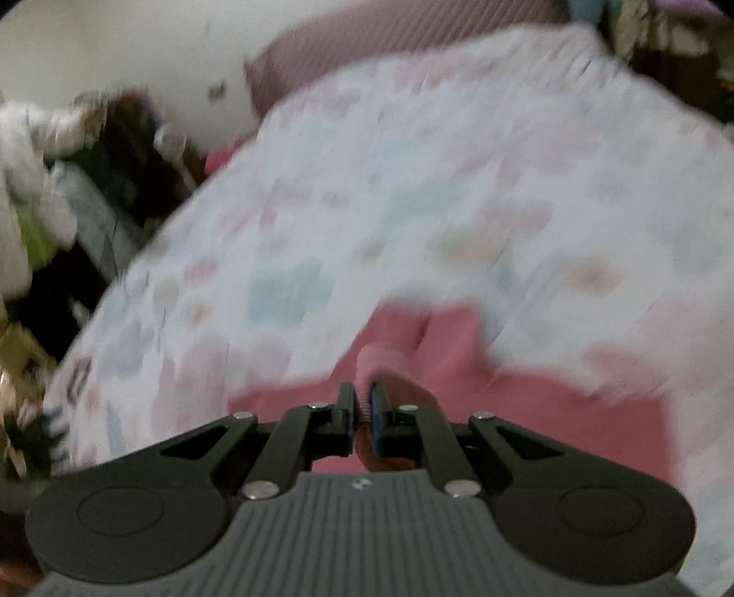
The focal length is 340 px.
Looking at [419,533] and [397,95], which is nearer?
[419,533]

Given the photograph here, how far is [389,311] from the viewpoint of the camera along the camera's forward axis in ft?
1.250

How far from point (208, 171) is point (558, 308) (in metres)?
2.301

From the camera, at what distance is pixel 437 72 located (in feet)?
3.759

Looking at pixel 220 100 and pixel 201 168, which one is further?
pixel 201 168

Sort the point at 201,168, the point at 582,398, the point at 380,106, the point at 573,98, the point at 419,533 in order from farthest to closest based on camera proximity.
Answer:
the point at 201,168, the point at 380,106, the point at 573,98, the point at 582,398, the point at 419,533

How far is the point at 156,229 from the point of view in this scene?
6.480ft

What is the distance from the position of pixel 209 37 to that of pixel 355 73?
1315mm

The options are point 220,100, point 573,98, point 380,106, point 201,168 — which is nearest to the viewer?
point 573,98

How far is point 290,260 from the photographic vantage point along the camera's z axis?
0.590 metres

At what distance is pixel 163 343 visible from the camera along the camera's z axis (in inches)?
22.14

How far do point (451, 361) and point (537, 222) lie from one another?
253 millimetres

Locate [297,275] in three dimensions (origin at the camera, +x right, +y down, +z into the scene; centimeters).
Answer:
(-10.6, -5.5, 54.8)

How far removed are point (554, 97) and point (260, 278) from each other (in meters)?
0.918

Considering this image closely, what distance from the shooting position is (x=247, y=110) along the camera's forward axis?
2.060m

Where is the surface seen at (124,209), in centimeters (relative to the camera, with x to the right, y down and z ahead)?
(-149.7, -62.7, 171.1)

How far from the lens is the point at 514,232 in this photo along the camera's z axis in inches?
16.96

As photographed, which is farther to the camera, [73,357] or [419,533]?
[73,357]

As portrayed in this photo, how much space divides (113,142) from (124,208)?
518 millimetres

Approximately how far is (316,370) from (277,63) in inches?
76.60

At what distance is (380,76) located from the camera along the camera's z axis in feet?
4.192

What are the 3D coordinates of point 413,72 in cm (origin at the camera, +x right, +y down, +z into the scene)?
(20.9, -101.1, 121.1)

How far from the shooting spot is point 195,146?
231.0 centimetres
